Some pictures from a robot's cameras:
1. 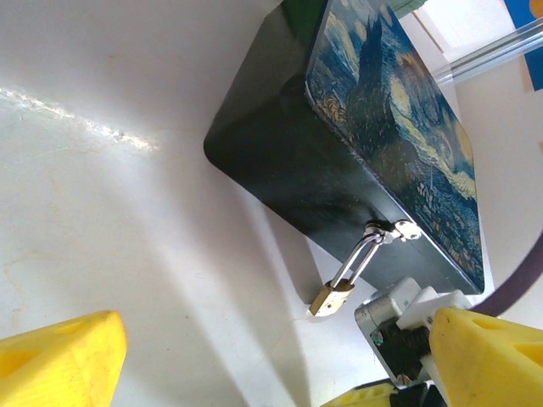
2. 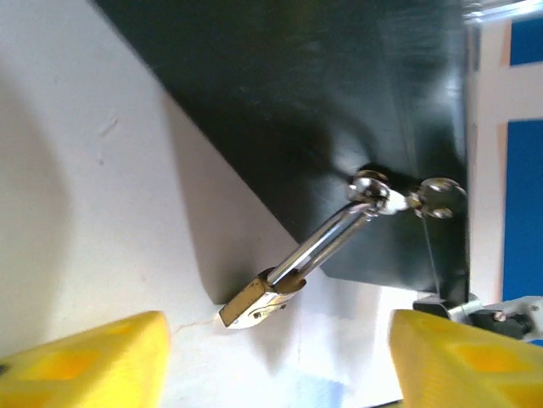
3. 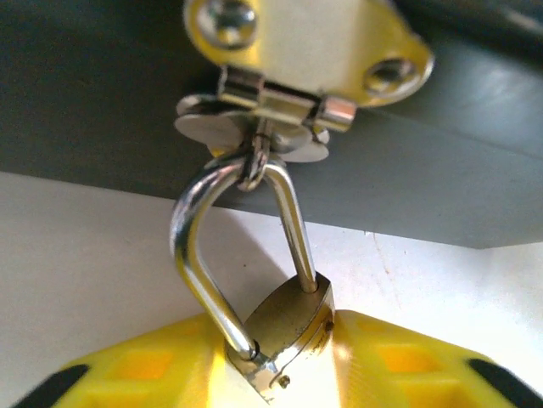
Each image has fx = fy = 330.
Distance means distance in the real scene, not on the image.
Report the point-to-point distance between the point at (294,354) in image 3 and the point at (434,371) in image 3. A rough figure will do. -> Just about 3 cm.
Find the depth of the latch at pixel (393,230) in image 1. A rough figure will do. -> Looks like 22 cm.
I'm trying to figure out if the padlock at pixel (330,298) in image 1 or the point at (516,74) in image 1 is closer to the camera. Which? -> The padlock at pixel (330,298) in image 1 is in front.
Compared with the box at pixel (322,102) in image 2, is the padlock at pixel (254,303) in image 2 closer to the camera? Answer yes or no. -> No.
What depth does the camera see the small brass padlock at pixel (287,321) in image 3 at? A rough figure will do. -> I'd say 8 cm.
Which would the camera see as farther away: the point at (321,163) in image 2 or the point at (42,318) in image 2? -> The point at (321,163) in image 2 is the farther one.
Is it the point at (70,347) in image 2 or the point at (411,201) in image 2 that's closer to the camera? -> The point at (70,347) in image 2 is in front.
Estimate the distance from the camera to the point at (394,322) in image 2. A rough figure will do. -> I'd estimate 9 cm.
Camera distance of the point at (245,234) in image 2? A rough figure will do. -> Roughly 15 cm.
